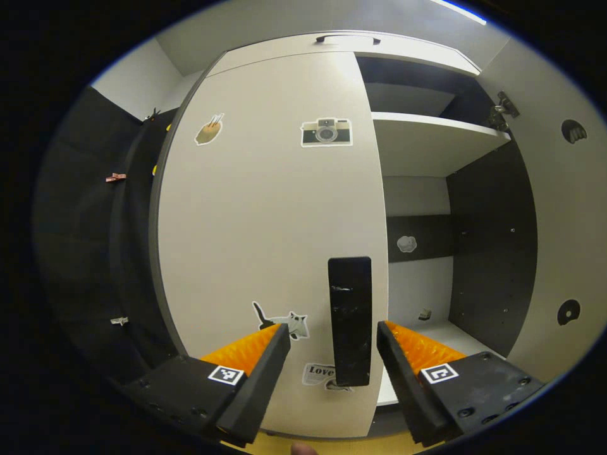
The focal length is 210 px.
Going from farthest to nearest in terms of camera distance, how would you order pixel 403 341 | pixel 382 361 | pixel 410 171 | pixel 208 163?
pixel 410 171 → pixel 208 163 → pixel 382 361 → pixel 403 341

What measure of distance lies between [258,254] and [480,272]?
41.8cm

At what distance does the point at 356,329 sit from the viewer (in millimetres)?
130

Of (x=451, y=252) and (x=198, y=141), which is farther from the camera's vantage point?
(x=451, y=252)

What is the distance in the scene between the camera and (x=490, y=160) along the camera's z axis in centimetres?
22.2

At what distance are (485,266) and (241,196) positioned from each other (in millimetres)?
434

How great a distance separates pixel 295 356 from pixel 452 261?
465 millimetres

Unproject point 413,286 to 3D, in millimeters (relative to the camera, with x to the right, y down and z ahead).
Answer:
(273, 171, 436)

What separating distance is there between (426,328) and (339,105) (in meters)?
0.575

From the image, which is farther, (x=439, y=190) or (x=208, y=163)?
(x=439, y=190)

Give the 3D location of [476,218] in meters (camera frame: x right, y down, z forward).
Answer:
(0.349, -0.024, 0.301)

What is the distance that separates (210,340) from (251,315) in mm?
83

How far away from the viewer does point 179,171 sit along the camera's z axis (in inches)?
7.93

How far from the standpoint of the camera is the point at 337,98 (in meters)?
0.180

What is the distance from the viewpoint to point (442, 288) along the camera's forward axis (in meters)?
0.418

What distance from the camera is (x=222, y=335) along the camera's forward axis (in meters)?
0.186

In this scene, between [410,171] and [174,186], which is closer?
[174,186]

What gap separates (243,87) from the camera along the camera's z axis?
0.205 m

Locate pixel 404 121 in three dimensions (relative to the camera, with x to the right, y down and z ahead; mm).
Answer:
(124, -157, 202)

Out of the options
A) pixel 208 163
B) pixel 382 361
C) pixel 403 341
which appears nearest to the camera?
pixel 403 341

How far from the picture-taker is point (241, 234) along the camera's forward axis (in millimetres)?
183

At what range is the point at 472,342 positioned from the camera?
9.64 inches

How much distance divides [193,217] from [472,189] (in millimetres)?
485
